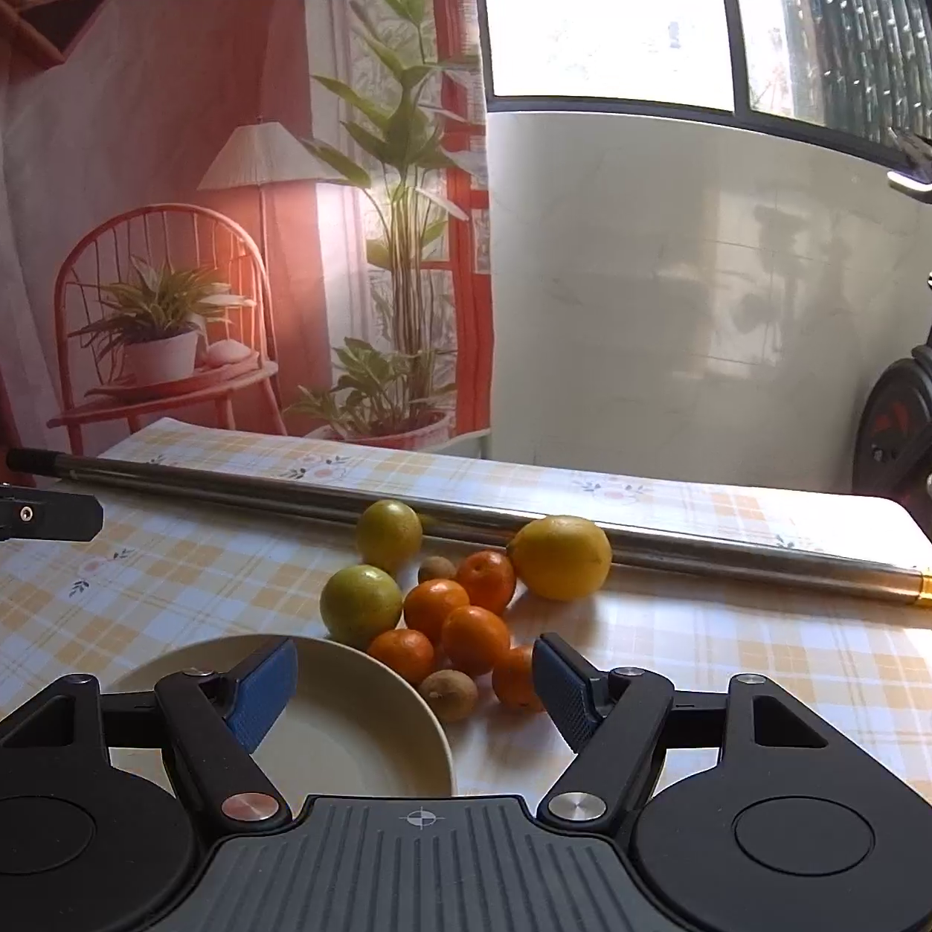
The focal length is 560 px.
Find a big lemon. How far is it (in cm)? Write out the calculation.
Position in the image: (561, 556)
Edges: (516, 573), (608, 542)
Size in pixels = √((608 - 516)² + (573 - 542)²) = 97 px
Actual size ≈ 6.1 cm
Depth = focal length · actual size / size in pixels = 560 · 6.1 / 97 = 35.2 cm
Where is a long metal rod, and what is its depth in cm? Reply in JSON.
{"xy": [653, 550], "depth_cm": 36.1}
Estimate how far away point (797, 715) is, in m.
0.07
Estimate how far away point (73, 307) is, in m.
0.81
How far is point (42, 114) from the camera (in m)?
0.60
